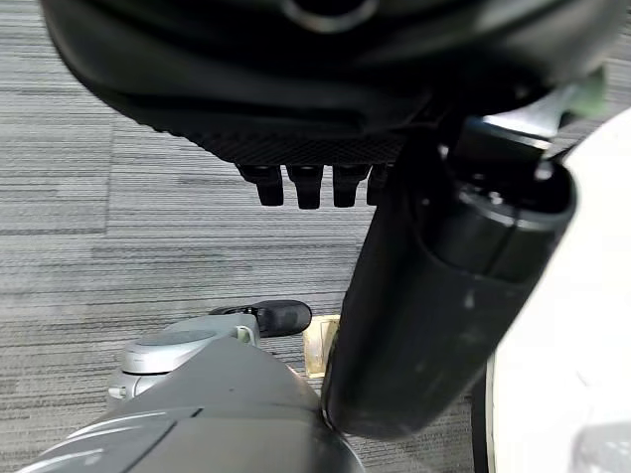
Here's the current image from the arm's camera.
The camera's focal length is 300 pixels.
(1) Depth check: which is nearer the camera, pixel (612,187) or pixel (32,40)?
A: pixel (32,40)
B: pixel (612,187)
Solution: B: pixel (612,187)
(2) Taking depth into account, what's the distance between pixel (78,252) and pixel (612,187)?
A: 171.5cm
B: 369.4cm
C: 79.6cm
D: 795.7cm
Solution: C: 79.6cm
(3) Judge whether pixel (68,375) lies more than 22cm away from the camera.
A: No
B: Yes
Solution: B: Yes
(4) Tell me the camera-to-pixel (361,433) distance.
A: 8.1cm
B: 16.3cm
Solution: A: 8.1cm
